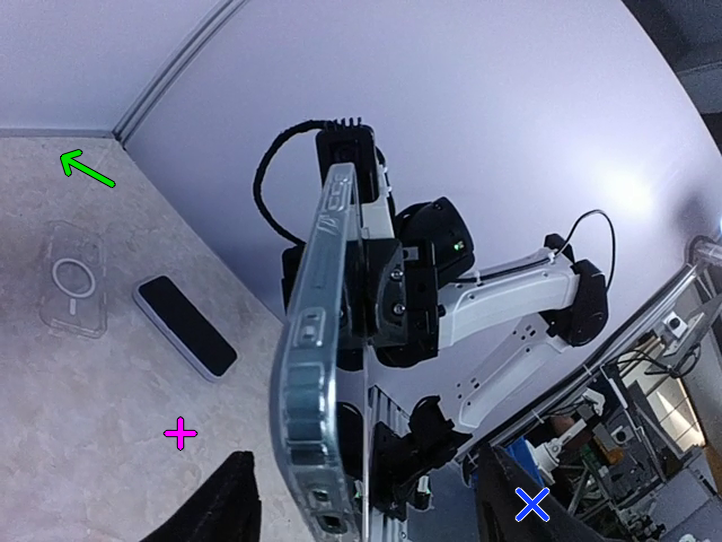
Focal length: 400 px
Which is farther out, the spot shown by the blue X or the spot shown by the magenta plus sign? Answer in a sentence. Of the spot shown by the blue X and the spot shown by the magenta plus sign, the one with the larger depth is the spot shown by the magenta plus sign.
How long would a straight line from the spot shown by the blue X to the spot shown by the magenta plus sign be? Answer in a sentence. The direct distance between the spot shown by the blue X and the spot shown by the magenta plus sign works out to 37.2 centimetres.
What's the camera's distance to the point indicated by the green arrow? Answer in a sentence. As far as I can tell, the point indicated by the green arrow is 45.7 centimetres from the camera.
